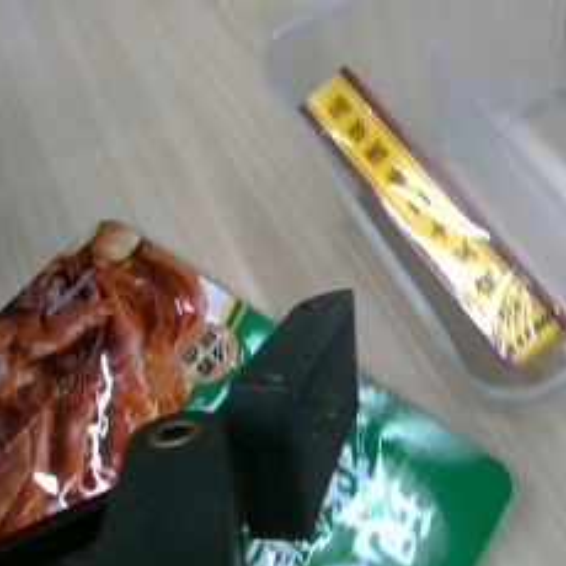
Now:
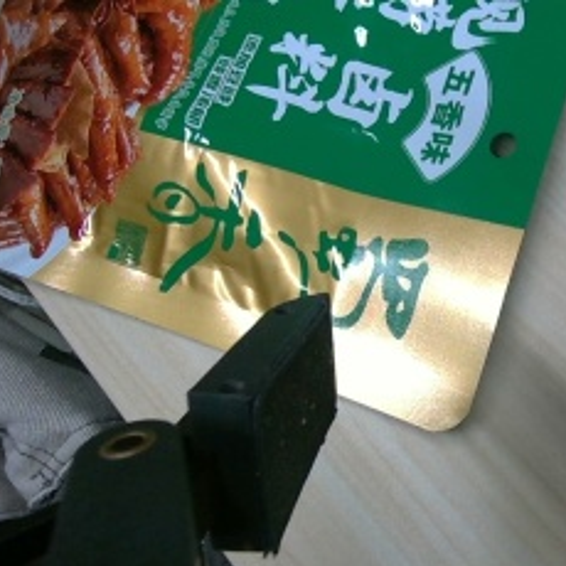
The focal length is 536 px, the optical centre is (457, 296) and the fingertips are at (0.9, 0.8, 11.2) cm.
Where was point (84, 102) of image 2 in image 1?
[15, 477]
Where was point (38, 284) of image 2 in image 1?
out of view
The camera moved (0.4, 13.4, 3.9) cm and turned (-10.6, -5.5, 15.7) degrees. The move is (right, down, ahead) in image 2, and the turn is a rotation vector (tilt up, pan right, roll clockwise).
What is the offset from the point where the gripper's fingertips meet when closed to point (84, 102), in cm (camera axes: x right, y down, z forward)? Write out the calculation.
Same point in image 1: (15, 477)
Lens distortion: small
Corrected for the turn = (15, 477) rotated by (10.6, 5.5, -15.7) degrees = (160, 456)
Parallax in y = 456 - 102 = 354 px
Pixels from centre = 456 - 296 = 160 px
Depth = (focal length * move down - pixels from centre * move ahead) / parallax = (536 * 13.4 - 160 * 3.9) / 354 = (7182.4 - 624) / 354 = 6558.4 / 354 = 18.5 cm
Right of the camera ≈ -13.0 cm
Down from the camera ≈ -6.8 cm
From the fingertips = (right, down, depth) - fingertips = (-13.0, -6.8, 18.5) - (0.9, 0.8, 11.2) = (-13.9, -7.6, 7.3) cm
Would closing now pinch that exact spot? no
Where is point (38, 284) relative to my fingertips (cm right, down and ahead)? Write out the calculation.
Same point in image 1: out of view, so can't triangulate
Estimated depth ≈ 18.4 cm
Right of the camera ≈ -14.6 cm
Down from the camera ≈ -0.4 cm
From the fingertips = (right, down, depth) - fingertips = (-14.6, -0.4, 18.4) - (0.9, 0.8, 11.2) = (-15.5, -1.2, 7.2) cm
Would closing now pinch that exact spot? no
